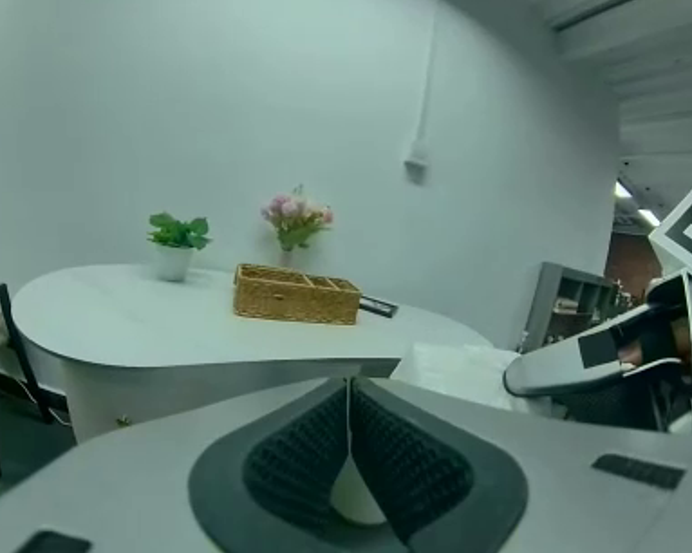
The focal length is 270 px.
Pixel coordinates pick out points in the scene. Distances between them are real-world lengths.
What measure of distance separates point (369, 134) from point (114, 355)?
41.55 inches

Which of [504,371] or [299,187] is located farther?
[299,187]

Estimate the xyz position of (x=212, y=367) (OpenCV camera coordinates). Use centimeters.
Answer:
(-21.5, 15.1, 41.2)

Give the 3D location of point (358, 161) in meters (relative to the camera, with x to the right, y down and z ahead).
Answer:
(0.050, -0.451, 1.012)

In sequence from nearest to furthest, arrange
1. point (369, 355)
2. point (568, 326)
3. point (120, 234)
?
1. point (369, 355)
2. point (120, 234)
3. point (568, 326)

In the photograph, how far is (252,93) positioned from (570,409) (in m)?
1.129

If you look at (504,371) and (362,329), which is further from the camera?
(362,329)

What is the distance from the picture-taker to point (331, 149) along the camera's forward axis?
96.8 cm

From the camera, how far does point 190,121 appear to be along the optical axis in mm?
788

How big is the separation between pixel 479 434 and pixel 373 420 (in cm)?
4.0

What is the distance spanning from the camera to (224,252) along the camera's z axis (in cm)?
93.5

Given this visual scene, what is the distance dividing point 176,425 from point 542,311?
189.5 cm

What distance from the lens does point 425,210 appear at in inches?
45.48

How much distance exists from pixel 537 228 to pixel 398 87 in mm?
1167

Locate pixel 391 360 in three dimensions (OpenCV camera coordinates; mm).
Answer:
(98, 186, 589)

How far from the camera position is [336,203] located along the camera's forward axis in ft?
3.358

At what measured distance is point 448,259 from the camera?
49.38 inches

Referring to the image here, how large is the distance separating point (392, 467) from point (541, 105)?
2004 mm

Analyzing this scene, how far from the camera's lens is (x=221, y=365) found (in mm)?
420

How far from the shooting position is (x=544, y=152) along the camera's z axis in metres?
1.344

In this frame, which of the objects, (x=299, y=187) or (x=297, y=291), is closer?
(x=297, y=291)

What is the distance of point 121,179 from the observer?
2.484 ft

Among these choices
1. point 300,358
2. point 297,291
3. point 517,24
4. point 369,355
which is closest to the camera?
point 300,358
